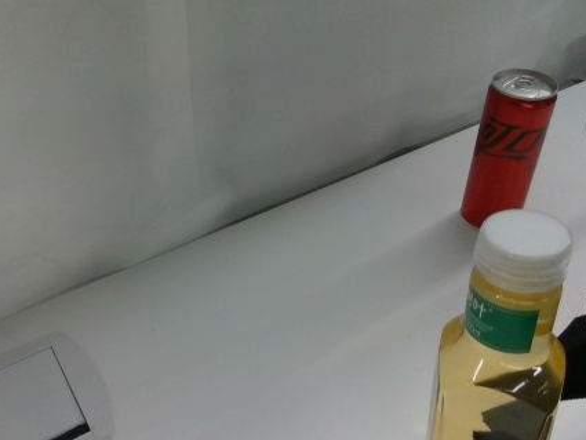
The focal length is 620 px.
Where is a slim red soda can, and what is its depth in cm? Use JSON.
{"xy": [521, 95], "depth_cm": 50.4}
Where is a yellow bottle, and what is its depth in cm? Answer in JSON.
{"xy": [499, 378], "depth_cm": 27.0}
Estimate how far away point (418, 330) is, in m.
0.478
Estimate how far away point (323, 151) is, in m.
0.646
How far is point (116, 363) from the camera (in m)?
0.487
